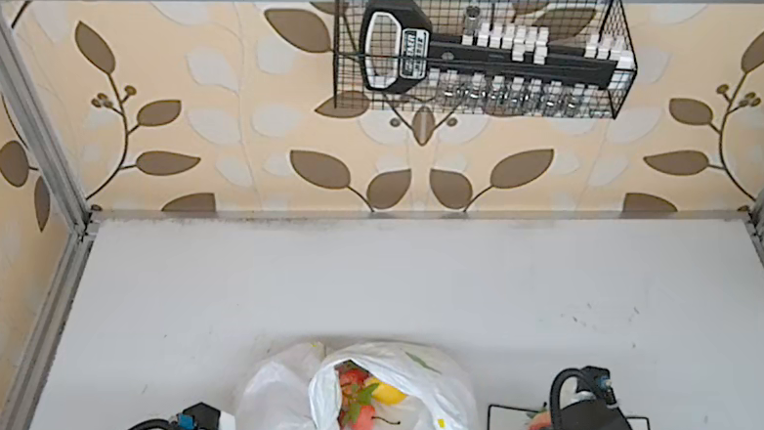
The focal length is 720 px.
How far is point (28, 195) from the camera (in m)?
1.136
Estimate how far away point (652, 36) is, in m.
1.005
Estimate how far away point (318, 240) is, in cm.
122.2
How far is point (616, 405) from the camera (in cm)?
78.4
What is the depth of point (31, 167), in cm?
114.5
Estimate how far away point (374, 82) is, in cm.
90.9
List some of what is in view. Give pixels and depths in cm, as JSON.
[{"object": "black socket tool set", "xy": [484, 64], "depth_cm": 85.9}]
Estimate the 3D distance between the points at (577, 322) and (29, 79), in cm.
89.8
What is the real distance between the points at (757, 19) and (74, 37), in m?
0.950
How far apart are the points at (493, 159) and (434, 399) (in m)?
0.553
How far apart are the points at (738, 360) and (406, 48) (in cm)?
65.8
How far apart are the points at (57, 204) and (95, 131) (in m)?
0.162
